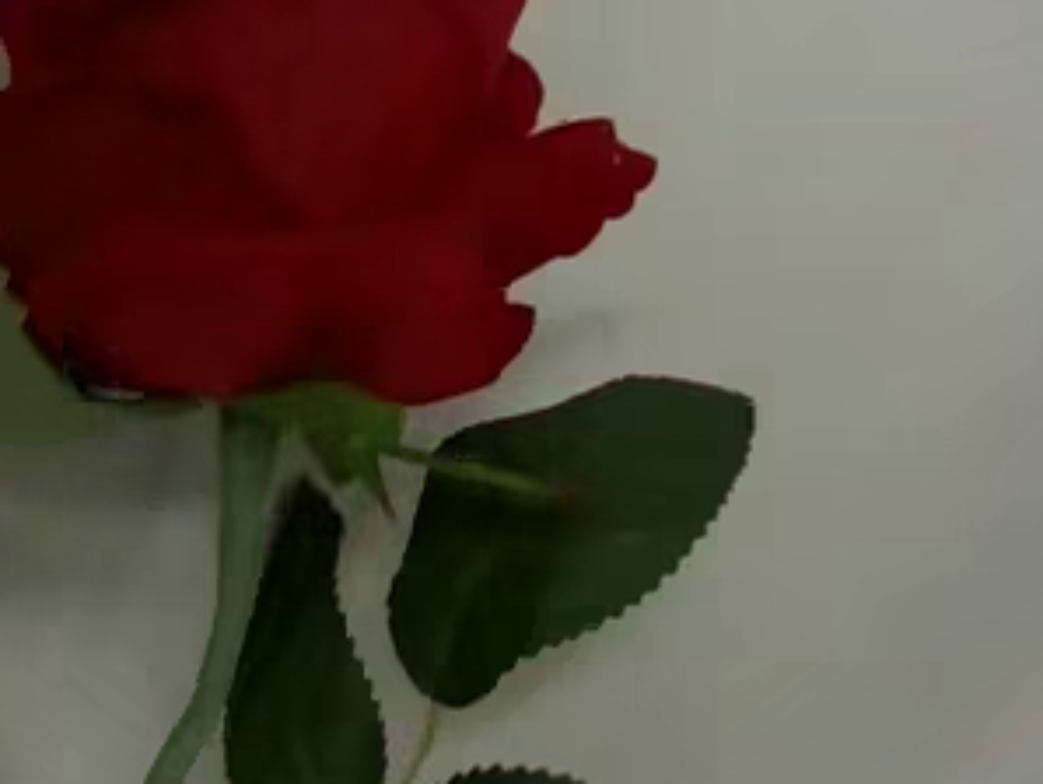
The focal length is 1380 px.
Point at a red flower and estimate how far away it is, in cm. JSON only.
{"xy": [183, 141], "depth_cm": 15.3}
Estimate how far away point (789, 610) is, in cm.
25.5
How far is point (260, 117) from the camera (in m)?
0.152
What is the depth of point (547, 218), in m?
0.174
